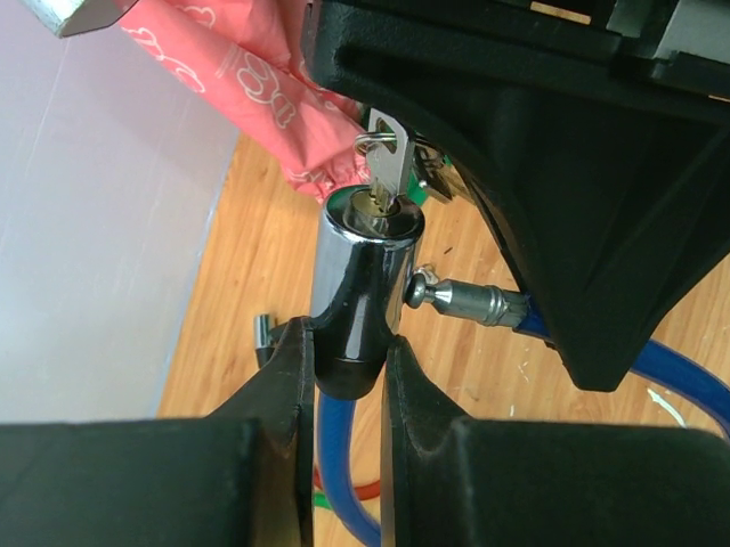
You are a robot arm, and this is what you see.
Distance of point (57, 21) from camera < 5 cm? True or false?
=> False.
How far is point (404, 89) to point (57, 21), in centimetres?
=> 6.3
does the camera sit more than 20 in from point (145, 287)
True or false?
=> True.
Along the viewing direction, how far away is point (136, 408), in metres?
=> 0.678
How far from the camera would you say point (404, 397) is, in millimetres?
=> 94
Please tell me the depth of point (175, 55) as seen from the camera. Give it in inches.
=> 14.4
